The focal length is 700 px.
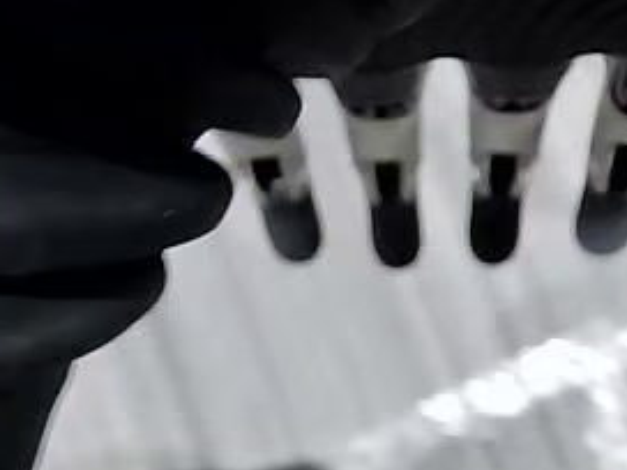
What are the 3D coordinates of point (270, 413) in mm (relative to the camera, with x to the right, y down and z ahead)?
(-36, 155, 601)

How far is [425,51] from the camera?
0.095 m

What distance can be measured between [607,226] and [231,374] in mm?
492

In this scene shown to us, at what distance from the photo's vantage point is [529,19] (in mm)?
83

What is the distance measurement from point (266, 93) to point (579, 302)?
0.585 meters

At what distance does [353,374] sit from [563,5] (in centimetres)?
54.7

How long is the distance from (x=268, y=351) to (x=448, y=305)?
165 millimetres

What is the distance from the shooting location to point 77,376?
61.8 cm

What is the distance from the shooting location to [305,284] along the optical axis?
630 mm

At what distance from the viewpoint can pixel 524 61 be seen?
0.306 feet

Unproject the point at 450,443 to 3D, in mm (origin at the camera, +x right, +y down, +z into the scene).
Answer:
(120, 182, 584)

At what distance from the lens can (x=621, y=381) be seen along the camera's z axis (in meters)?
0.587

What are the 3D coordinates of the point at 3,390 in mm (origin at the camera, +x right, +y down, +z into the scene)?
(-53, 27, 126)

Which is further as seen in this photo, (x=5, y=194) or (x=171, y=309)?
(x=171, y=309)

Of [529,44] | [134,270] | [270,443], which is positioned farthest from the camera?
[270,443]

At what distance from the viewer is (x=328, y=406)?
0.600 meters

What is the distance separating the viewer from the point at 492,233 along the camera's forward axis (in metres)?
0.170

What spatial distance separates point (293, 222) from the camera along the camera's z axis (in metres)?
0.229

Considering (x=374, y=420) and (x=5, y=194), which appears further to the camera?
(x=374, y=420)

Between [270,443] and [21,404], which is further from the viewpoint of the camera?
[270,443]

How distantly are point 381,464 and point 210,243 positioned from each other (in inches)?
9.73

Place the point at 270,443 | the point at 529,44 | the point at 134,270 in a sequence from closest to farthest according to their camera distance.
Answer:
1. the point at 529,44
2. the point at 134,270
3. the point at 270,443

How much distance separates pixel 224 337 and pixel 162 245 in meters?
0.515
